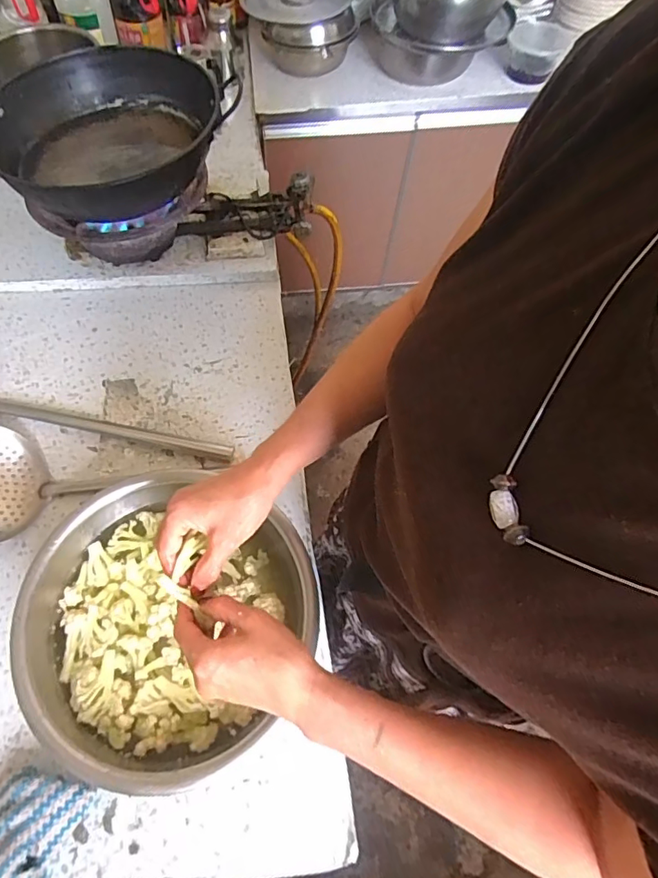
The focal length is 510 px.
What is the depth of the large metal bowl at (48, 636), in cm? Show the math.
Edge pixels: (157, 472), (157, 796)
True size ≈ 37.2 cm
Size in the image = 796 - 472 = 324 px
Depth = focal length × true size / size in the image = 510 × 37.2 / 324 = 58.6 cm
